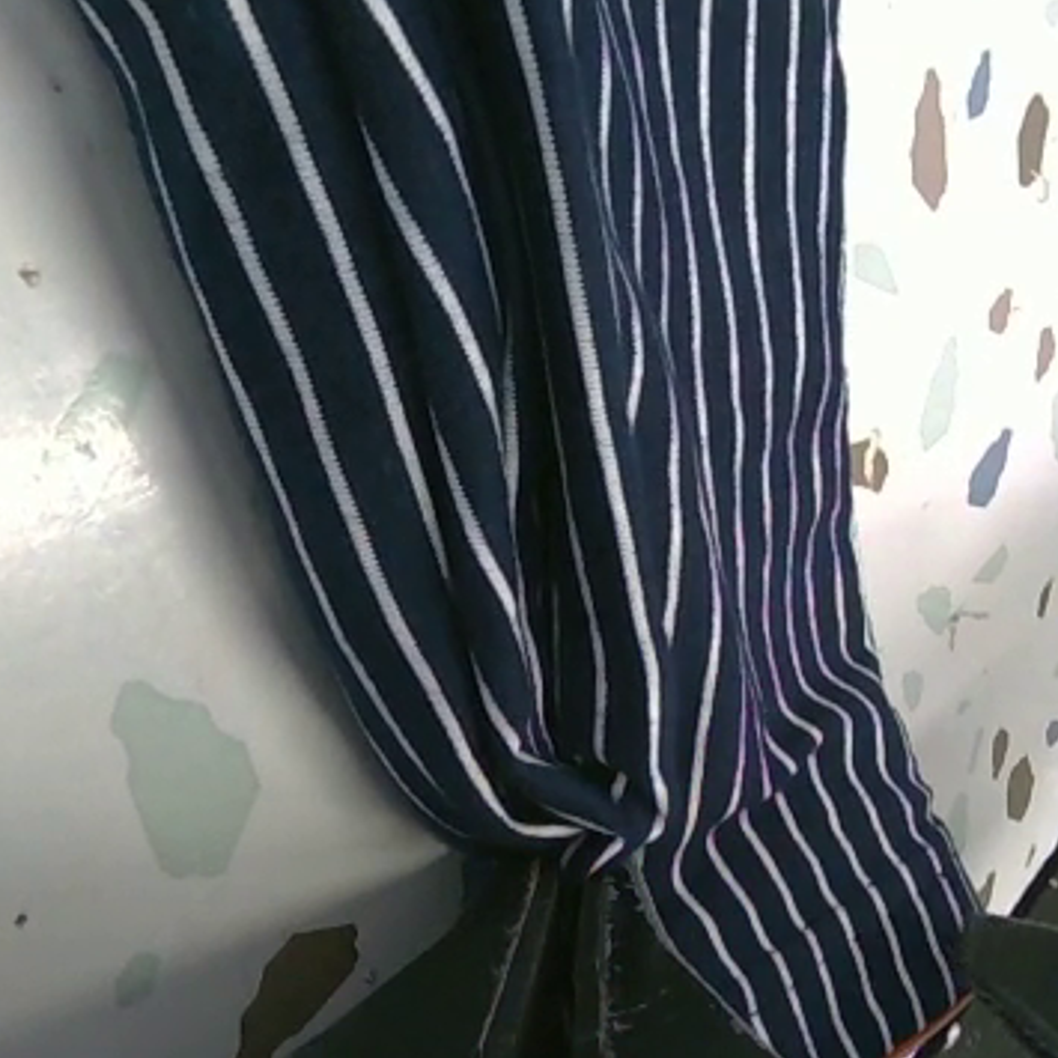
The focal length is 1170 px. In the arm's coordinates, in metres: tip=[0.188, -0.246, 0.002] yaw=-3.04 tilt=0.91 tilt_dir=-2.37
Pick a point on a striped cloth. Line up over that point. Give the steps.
Striped cloth: pixel (499, 204)
Spot straight below the gripper: (536, 850)
Error right in the image ≈ -0.016 m
Error up in the image ≈ 0.077 m
Image right, in the arm's axes = (cos(yaw), sin(yaw)) = (cos(-3.04), sin(-3.04)) = (-0.995, -0.101)
Image up, in the arm's axes = (-sin(yaw), cos(yaw)) = (0.101, -0.995)
Move = error right * image right + error up * image up = -0.016 * (-0.995, -0.101) + 0.077 * (0.101, -0.995) = (0.024, -0.075) m
New position = tip + move = (0.188, -0.246) + (0.024, -0.075) = (0.212, -0.321) m
Length of the move = sqrt(0.024^2 + (-0.075)^2) = 0.079 m
Lined up before the move (within 0.02 m)? 0.079 >= 0.02, so no
